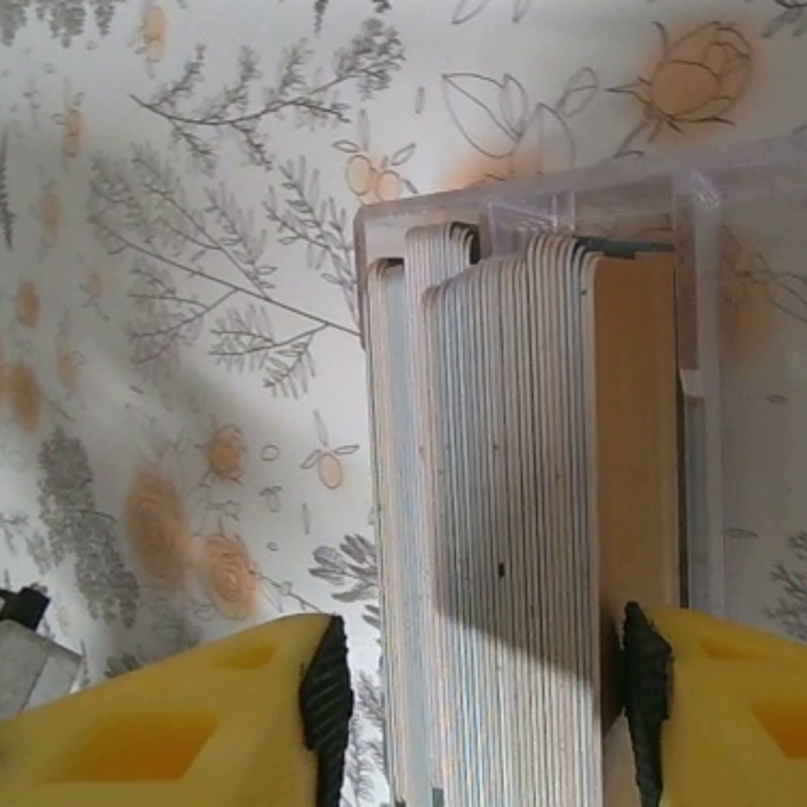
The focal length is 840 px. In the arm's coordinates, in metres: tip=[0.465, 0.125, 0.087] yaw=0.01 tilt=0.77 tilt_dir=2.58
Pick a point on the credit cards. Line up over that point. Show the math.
Credit cards: pixel (524, 502)
Going straight down, the gripper lands at: (522, 629)
Error right in the image: about 0.001 m
Error up in the image: about 0.016 m
Image right, in the arm's axes = (cos(yaw), sin(yaw)) = (cos(0.01), sin(0.01)) = (1.000, 0.010)
Image up, in the arm's axes = (-sin(yaw), cos(yaw)) = (-0.010, 1.000)
Move = error right * image right + error up * image up = 0.001 * (1.000, 0.010) + 0.016 * (-0.010, 1.000) = (0.001, 0.016) m
New position = tip + move = (0.465, 0.125) + (0.001, 0.016) = (0.466, 0.141) m
Length of the move = sqrt(0.001^2 + 0.016^2) = 0.016 m
Lined up before moving (within 0.02 m)? 0.016 < 0.02, so yes
